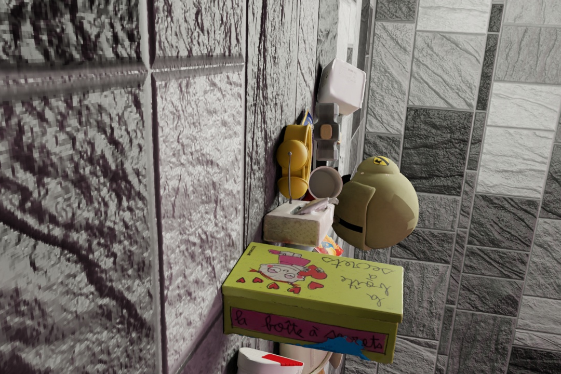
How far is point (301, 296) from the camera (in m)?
0.58
